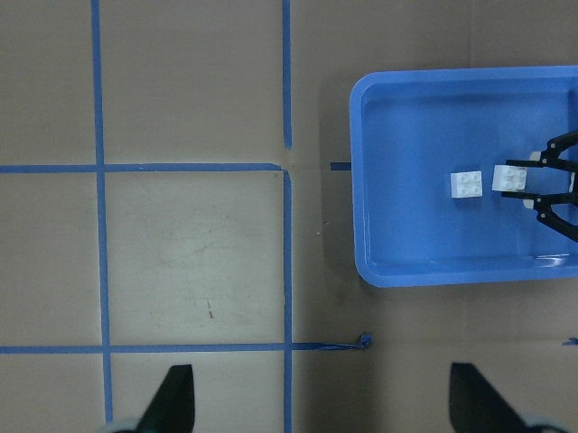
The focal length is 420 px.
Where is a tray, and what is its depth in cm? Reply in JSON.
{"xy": [426, 125], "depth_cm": 54.2}
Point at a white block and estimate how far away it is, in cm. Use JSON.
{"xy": [466, 184], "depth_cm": 52.8}
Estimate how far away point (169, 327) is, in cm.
55.3
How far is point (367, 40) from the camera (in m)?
0.53
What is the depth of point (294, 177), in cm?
54.4
